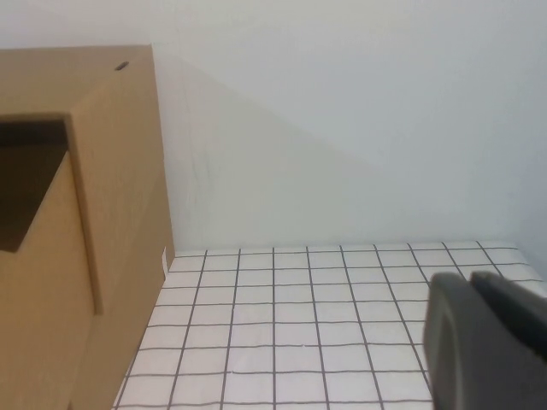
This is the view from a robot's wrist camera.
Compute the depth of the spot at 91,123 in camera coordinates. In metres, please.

0.368 metres.

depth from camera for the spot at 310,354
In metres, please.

0.522 metres.

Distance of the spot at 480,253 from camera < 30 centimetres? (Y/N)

N.

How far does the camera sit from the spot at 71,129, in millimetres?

331 millimetres.

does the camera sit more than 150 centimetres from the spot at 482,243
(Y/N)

N.

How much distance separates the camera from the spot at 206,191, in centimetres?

69.4 centimetres.

